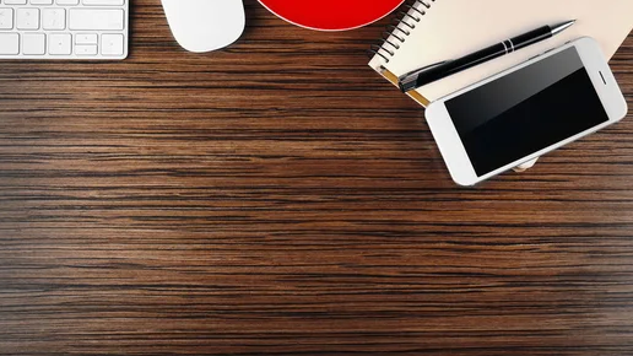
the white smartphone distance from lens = 709 mm
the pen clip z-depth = 715 mm
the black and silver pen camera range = 714 mm
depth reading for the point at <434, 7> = 721 mm
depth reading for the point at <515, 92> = 712 mm
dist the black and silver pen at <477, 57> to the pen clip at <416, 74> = 48 mm
